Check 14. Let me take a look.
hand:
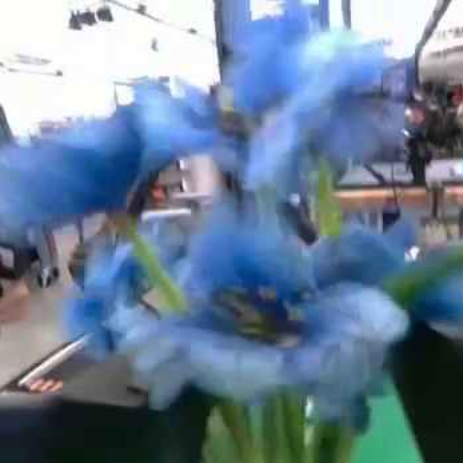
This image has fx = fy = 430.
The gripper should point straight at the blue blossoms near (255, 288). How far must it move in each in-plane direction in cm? 1.0 to the left, then 1.7 up
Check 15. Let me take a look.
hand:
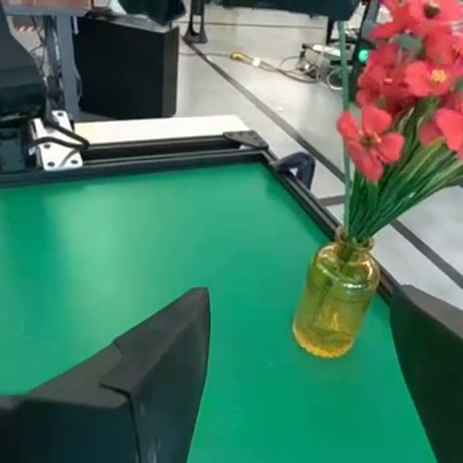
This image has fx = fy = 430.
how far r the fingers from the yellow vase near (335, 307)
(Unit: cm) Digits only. 29.4
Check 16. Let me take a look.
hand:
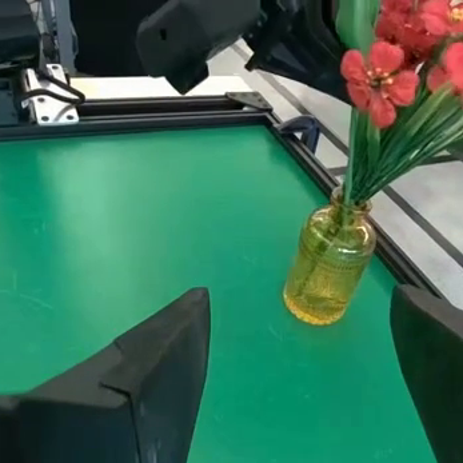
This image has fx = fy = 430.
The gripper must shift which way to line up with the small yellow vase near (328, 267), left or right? right
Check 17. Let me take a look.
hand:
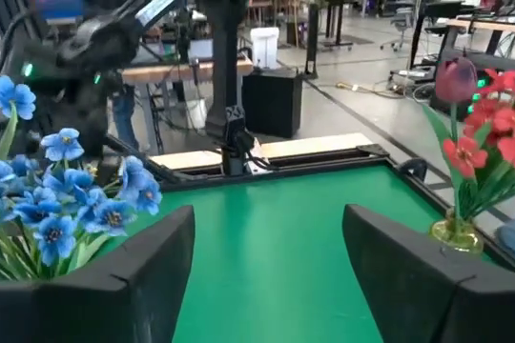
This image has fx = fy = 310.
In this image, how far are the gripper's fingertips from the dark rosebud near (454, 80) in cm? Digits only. 29.6
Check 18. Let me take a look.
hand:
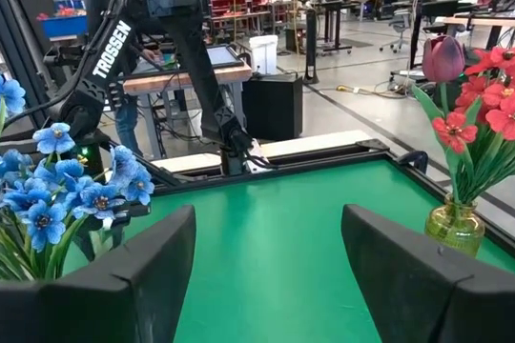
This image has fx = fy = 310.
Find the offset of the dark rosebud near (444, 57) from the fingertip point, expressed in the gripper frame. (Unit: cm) 18.8 to the right, then 5.2 up, then 21.7 forward
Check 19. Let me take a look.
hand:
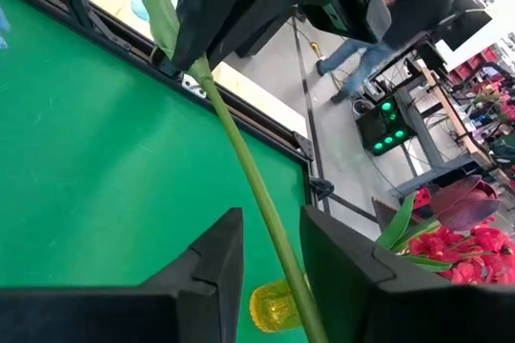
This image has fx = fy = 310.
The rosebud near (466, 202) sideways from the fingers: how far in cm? 15.9 to the right
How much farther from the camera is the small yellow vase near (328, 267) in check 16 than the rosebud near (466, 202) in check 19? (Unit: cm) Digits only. 15.3
